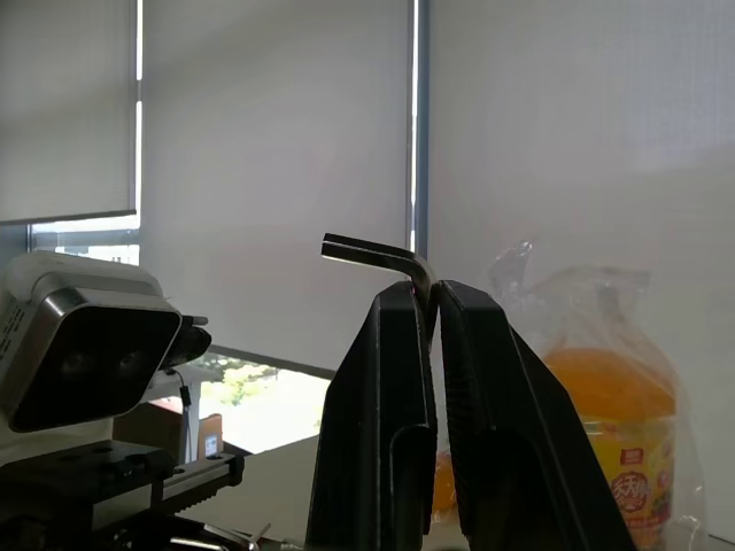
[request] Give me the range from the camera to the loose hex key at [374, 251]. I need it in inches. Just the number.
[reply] 3.8
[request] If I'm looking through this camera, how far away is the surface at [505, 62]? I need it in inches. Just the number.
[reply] 25.9
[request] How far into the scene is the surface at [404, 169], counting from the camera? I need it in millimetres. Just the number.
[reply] 795
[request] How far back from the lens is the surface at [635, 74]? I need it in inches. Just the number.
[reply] 21.5
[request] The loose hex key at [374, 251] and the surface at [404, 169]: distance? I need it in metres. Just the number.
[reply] 0.724
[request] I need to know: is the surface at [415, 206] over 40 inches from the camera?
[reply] No
